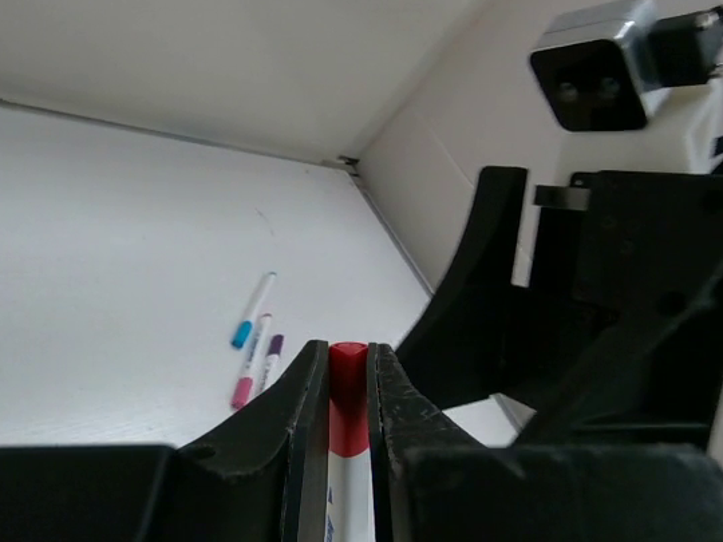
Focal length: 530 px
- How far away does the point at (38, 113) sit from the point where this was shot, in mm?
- Approx. 555 mm.
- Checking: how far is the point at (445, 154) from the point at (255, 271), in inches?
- Approx. 16.7 in.
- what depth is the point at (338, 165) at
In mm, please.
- Approx. 959 mm.
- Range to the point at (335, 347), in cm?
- Approx. 14.3 cm.
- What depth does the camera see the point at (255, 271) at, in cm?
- Approx. 61.5 cm.
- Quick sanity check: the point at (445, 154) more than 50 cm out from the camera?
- Yes.
